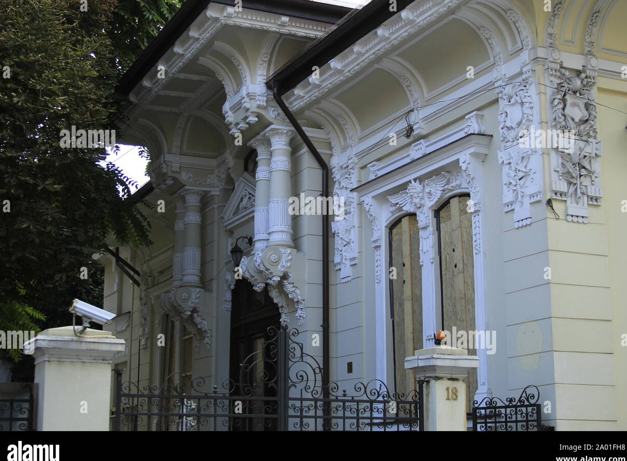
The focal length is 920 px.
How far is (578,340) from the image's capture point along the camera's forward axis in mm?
9858

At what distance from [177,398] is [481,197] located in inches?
187

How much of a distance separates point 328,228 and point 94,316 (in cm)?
724

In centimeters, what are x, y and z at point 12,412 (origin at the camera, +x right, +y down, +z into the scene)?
(-246, 149, 747)

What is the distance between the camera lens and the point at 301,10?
1423cm

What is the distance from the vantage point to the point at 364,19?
40.6 feet

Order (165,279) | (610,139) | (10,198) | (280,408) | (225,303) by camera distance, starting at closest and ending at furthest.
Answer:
(280,408) → (610,139) → (10,198) → (225,303) → (165,279)

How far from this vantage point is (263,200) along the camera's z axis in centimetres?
1489

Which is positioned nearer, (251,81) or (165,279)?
(251,81)

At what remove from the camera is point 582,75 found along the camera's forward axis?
10608 millimetres

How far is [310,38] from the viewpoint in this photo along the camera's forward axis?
1456 cm

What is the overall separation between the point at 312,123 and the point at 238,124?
3.92 ft

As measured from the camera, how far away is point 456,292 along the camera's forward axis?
11.7m

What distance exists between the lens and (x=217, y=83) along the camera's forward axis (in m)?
16.4

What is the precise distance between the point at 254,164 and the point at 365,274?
183 inches

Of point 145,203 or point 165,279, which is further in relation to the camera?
point 165,279

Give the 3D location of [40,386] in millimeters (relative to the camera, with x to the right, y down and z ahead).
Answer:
(-2239, 1280, 7511)

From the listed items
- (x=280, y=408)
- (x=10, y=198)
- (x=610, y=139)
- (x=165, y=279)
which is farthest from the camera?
(x=165, y=279)

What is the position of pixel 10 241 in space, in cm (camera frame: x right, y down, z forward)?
(-423, 16, 1278)

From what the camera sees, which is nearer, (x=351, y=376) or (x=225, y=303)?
(x=351, y=376)

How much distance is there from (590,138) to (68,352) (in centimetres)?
626

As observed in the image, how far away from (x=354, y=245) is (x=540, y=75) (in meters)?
4.45

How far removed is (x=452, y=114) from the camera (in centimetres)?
1202
